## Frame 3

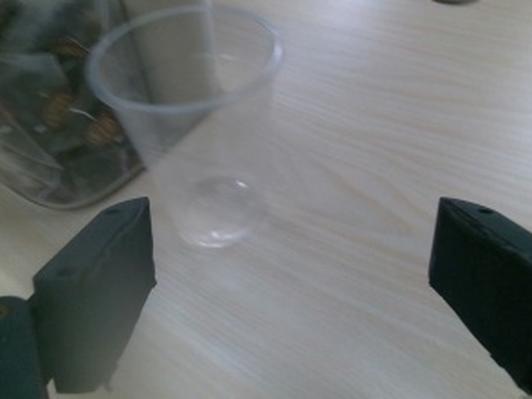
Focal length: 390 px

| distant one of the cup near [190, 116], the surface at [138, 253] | The cup near [190, 116] |
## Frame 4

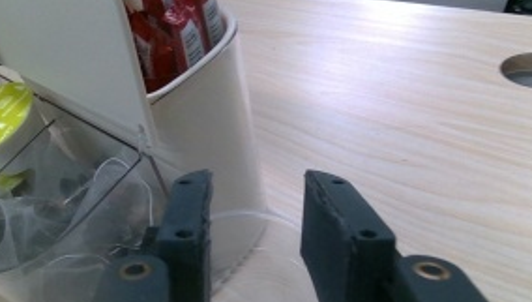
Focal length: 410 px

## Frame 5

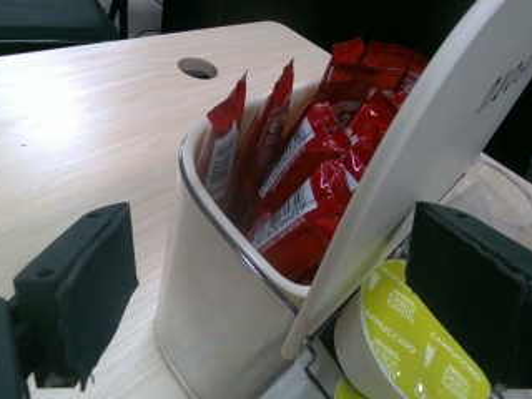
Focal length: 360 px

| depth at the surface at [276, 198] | 14 cm |
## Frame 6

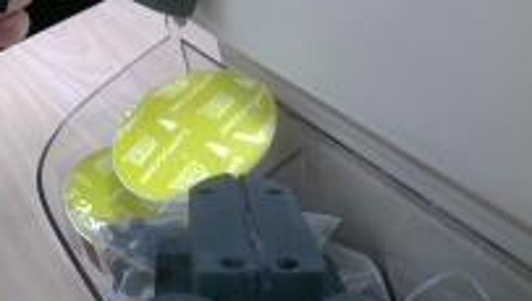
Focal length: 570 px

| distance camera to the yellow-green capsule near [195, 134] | 17 cm |
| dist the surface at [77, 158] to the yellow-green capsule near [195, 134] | 5 cm |
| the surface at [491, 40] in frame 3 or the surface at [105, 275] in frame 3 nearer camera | The surface at [105, 275] in frame 3 |
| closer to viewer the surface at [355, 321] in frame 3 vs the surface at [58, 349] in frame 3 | The surface at [58, 349] in frame 3 |
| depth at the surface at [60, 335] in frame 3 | 6 cm |
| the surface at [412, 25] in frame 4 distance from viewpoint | 42 cm |
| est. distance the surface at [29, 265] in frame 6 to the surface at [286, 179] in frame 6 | 19 cm |
